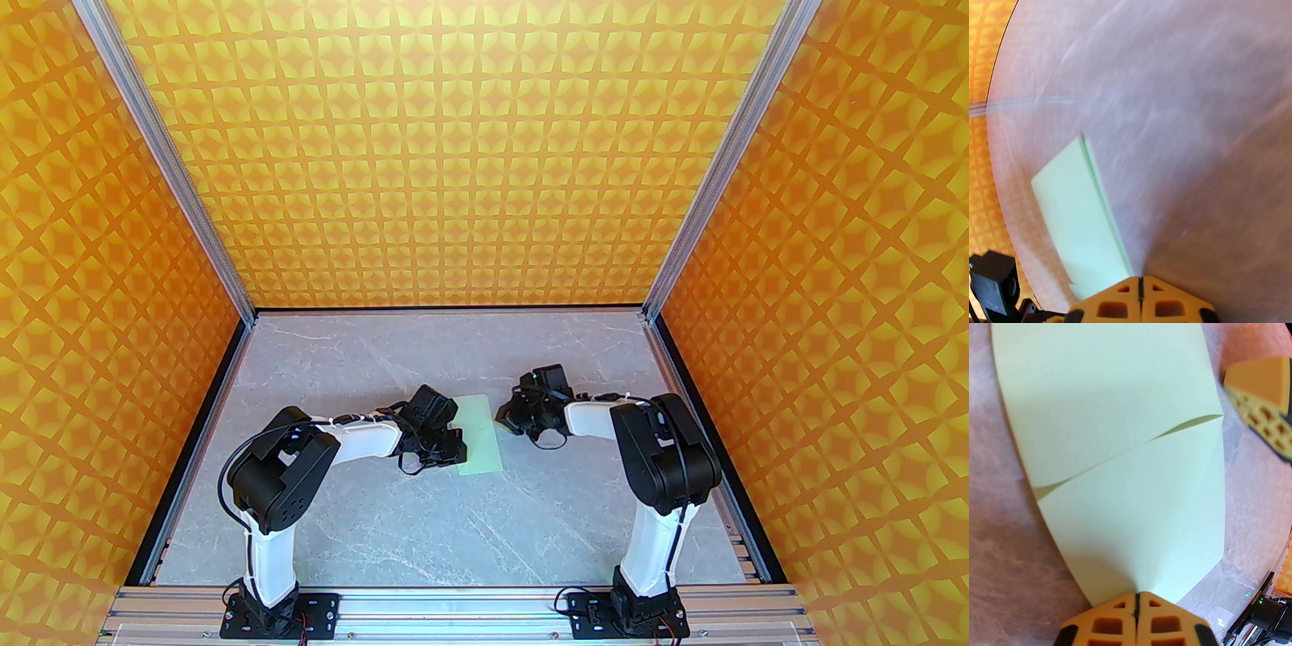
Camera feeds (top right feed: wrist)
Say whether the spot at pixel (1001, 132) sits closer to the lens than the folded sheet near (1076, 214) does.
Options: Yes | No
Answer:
No
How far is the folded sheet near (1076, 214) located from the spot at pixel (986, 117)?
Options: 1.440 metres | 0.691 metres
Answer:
0.691 metres
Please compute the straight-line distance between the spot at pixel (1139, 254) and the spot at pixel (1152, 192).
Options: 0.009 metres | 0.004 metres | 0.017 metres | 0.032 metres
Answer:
0.032 metres
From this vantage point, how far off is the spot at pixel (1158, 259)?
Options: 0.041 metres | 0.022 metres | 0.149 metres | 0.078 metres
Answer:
0.078 metres
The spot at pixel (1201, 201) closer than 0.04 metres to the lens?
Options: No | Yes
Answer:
No
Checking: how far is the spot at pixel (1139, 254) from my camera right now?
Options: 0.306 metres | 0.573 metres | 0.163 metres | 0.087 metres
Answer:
0.087 metres
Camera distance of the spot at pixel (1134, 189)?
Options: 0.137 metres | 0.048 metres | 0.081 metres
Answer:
0.081 metres
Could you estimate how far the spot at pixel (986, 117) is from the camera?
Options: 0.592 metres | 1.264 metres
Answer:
0.592 metres
